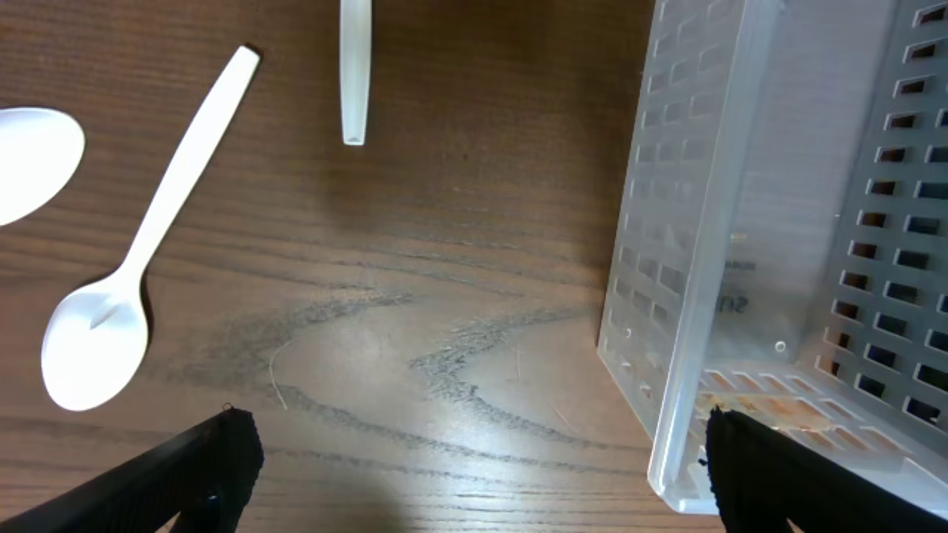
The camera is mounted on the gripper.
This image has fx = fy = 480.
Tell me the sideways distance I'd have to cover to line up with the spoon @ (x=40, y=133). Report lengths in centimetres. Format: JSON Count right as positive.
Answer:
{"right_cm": -16}
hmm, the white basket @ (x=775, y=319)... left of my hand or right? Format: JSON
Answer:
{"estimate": "right"}
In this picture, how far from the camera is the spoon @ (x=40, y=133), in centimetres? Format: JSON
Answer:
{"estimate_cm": 18}
